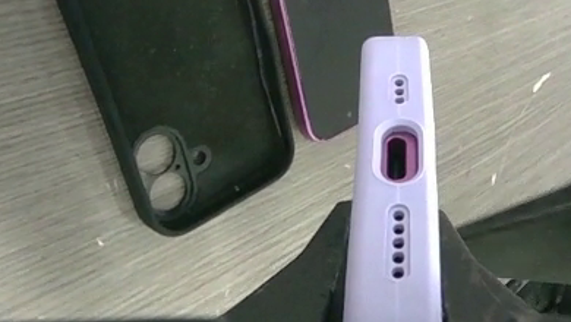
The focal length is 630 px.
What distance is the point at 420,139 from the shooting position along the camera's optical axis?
0.298 ft

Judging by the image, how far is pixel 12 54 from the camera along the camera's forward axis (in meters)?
0.228

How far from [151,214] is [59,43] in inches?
2.84

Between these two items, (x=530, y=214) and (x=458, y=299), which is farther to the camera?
(x=530, y=214)

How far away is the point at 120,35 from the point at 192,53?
0.098 feet

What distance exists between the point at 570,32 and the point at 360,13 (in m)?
0.254

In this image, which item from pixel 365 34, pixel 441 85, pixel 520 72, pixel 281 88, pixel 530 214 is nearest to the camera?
pixel 530 214

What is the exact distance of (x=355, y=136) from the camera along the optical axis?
13.45 inches

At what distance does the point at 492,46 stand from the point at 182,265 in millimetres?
253

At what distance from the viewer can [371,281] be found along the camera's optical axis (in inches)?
3.01

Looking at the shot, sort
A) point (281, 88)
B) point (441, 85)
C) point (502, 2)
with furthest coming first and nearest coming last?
1. point (502, 2)
2. point (441, 85)
3. point (281, 88)

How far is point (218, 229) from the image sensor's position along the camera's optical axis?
11.66 inches

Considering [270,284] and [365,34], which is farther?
[365,34]

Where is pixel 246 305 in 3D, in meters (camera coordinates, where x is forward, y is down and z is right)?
(0.091, 0.020, -0.005)

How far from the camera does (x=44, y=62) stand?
234 millimetres

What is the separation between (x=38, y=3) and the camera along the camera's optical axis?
22.9 cm

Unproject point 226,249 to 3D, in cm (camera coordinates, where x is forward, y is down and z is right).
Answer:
(30.2, 4.1, -2.6)

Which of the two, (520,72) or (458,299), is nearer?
(458,299)

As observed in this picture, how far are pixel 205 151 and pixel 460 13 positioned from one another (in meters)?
0.195

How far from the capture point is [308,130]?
0.307 metres

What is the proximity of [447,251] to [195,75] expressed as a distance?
0.178 metres

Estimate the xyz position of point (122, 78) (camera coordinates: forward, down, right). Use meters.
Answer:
(0.248, -0.031, -0.059)

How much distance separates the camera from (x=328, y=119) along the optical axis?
0.311 meters
